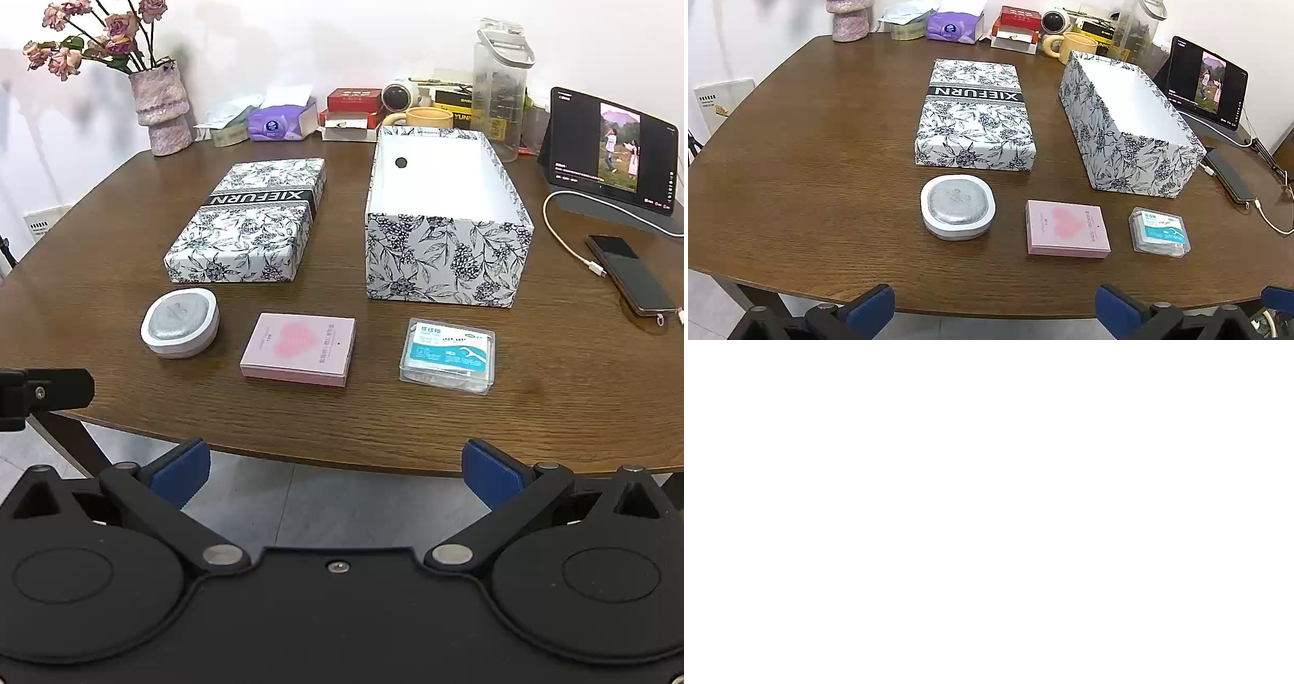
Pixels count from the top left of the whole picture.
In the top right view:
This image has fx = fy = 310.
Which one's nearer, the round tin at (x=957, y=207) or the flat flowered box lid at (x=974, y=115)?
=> The round tin.
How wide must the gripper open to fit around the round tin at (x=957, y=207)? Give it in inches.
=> Around 3.1 in, I'd say.
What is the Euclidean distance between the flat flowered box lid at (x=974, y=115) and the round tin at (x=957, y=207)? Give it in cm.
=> 17.0 cm
